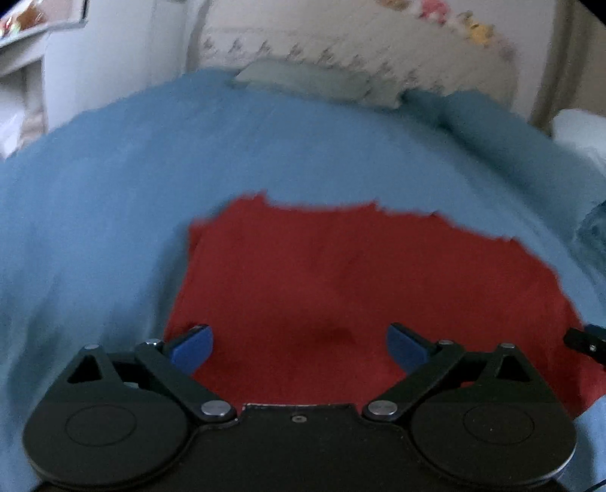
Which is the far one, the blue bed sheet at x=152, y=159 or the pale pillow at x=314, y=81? the pale pillow
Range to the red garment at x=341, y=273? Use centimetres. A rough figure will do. 22 centimetres
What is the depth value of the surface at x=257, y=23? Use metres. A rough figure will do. 1.06 metres
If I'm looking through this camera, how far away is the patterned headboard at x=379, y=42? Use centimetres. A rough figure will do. 110 centimetres
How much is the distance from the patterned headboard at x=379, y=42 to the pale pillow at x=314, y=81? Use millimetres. 576 millimetres
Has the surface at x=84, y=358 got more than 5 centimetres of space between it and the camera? yes
